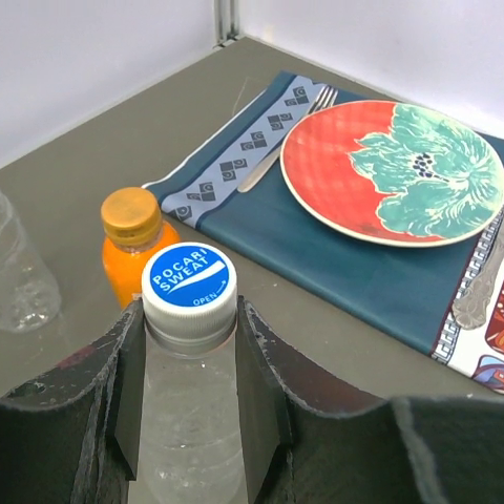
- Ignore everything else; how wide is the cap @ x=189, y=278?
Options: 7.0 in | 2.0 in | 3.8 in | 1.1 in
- 1.1 in
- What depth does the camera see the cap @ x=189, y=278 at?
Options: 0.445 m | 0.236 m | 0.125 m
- 0.125 m
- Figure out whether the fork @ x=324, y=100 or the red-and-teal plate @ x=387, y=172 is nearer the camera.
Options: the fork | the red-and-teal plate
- the red-and-teal plate
